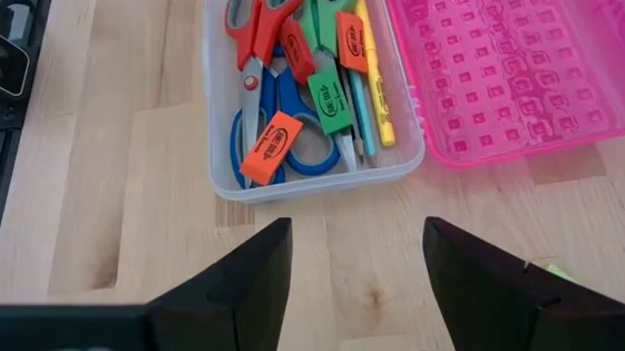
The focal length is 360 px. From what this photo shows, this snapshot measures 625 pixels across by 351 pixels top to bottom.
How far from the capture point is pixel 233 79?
0.270 meters

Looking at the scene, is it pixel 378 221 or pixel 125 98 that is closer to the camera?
pixel 378 221

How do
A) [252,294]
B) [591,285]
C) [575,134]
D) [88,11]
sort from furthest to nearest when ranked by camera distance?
[88,11], [575,134], [591,285], [252,294]

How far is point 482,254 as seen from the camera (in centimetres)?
7.8

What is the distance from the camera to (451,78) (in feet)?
0.846

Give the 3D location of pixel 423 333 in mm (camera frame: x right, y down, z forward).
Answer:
(65, 92, 209)

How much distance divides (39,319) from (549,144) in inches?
9.93

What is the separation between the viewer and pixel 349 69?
258 millimetres

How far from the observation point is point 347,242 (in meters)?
0.231

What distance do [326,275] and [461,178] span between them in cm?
10.9

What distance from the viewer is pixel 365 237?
23.1cm

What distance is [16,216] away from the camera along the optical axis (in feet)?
0.862

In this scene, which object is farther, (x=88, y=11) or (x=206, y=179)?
(x=88, y=11)

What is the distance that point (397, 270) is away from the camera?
0.222 meters

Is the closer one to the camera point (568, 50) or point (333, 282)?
point (333, 282)

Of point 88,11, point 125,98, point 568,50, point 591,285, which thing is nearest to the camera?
point 591,285

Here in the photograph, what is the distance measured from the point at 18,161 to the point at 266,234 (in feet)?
0.933

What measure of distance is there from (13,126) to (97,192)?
9.8cm

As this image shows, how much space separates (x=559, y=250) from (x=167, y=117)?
0.928 feet

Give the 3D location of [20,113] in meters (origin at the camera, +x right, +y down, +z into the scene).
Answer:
(-0.233, -0.050, 0.291)

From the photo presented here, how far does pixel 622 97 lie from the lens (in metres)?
0.214

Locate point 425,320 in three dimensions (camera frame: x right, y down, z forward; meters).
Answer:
(0.066, 0.085, 0.211)

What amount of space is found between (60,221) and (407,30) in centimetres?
29.1
